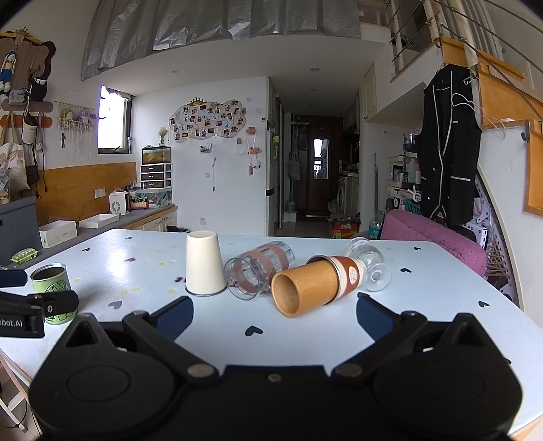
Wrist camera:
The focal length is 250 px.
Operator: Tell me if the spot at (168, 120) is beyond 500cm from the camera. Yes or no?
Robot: no
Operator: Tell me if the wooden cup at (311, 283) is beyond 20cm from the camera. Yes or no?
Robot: yes
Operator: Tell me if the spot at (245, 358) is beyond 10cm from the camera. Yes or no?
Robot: yes
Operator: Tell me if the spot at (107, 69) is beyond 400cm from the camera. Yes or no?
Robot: no
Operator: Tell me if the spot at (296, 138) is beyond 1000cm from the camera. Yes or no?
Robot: no
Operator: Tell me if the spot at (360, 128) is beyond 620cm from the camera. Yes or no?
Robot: no
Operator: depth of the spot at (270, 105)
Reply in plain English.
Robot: Approximately 260cm.
